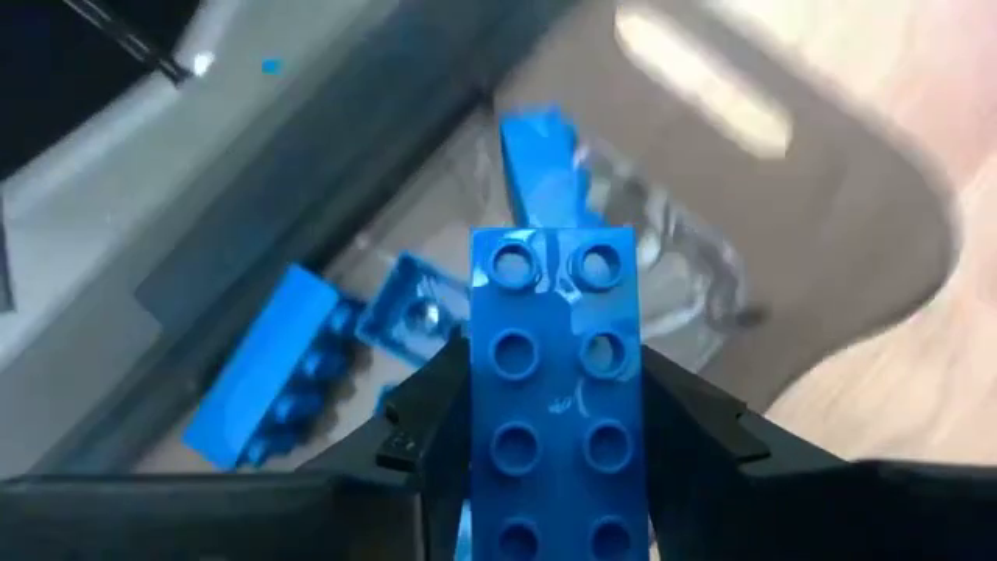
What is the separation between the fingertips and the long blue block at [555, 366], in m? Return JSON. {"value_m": 0.023}
